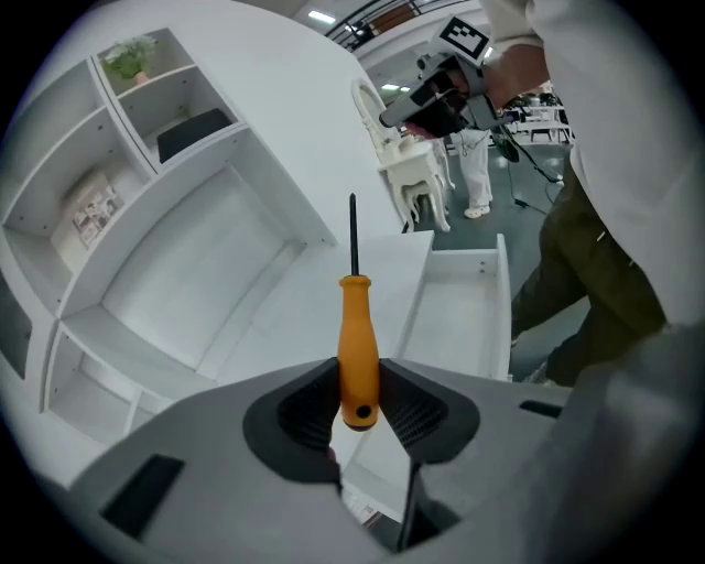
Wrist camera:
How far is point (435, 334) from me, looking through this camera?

0.352 m

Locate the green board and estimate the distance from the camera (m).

Can't see any green board

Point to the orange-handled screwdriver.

(358, 350)

